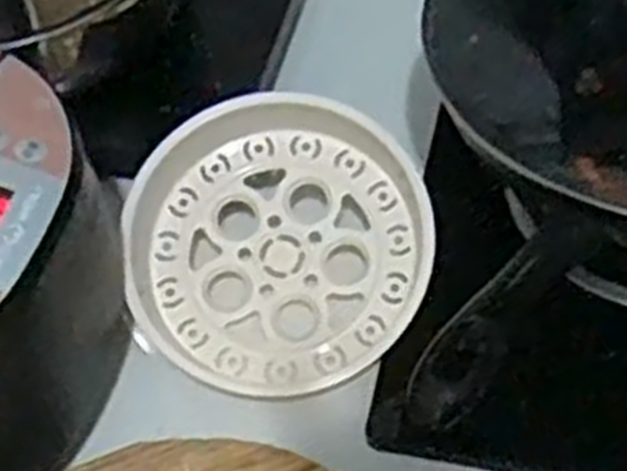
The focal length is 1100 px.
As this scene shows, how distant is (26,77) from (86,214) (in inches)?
3.44

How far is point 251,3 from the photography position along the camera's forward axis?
97.2cm

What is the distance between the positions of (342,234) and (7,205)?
0.279 m

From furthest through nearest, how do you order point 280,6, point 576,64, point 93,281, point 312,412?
point 280,6, point 576,64, point 312,412, point 93,281

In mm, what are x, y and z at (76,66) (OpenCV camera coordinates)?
(-189, -135, 868)

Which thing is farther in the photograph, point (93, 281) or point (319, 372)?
point (319, 372)

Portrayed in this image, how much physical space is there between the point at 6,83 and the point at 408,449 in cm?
34.3

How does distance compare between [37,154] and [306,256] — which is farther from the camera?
[306,256]

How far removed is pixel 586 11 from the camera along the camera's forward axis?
80.1cm

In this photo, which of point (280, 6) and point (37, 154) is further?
point (280, 6)

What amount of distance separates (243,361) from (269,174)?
14.3 centimetres

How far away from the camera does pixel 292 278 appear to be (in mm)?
779

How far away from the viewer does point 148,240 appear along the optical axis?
787mm

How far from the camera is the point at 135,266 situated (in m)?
0.775

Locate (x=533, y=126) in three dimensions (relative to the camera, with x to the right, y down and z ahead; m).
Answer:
(0.159, -0.079, 0.797)

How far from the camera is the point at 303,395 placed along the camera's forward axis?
0.740 meters

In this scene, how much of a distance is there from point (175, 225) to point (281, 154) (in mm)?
94

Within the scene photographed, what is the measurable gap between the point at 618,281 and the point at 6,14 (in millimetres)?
488

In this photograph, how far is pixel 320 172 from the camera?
2.629 ft

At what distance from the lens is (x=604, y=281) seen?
0.769m

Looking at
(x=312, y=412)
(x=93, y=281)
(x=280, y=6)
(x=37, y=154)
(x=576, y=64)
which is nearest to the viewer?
(x=37, y=154)

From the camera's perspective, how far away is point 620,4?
78.5cm

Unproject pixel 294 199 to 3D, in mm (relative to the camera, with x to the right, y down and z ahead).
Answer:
(-14, -27, 817)
